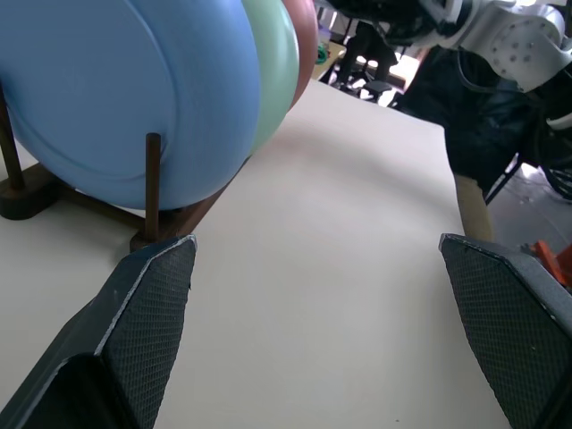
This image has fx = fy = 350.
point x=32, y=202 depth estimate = 240 mm
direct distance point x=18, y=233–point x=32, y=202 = 24 mm
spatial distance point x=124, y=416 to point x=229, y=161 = 161 mm
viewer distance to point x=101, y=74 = 179 mm
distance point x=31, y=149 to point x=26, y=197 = 34 mm
